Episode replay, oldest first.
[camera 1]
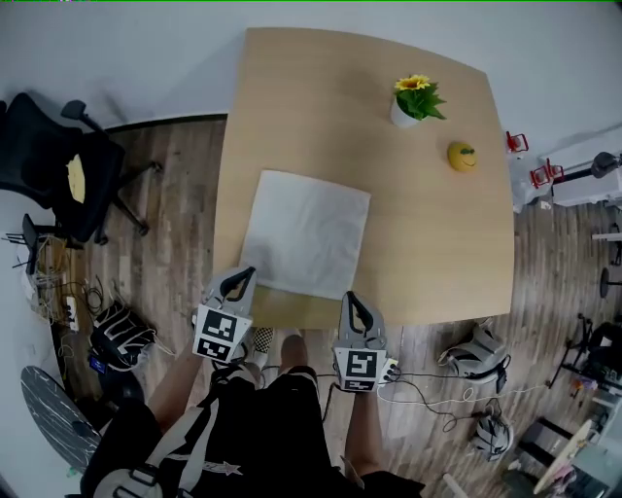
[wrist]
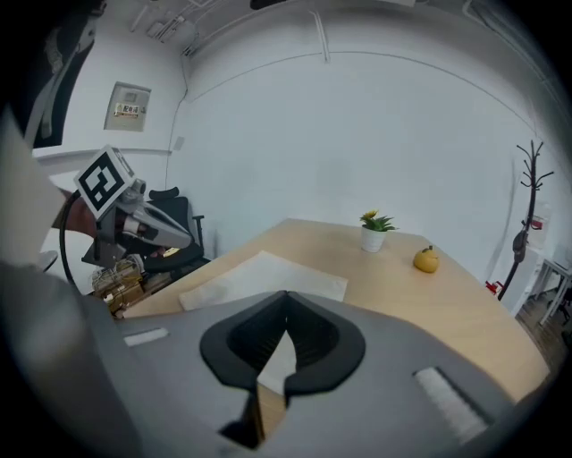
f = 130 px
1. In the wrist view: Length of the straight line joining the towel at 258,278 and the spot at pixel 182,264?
906 millimetres
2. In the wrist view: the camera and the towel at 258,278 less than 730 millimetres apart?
Yep
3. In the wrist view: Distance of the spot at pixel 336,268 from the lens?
400 millimetres
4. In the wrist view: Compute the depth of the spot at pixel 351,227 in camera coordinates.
844 millimetres
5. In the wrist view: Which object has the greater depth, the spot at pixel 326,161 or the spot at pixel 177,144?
The spot at pixel 177,144
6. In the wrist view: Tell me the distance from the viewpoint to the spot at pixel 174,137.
1226 millimetres
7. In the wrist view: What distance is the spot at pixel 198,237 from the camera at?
1146 millimetres
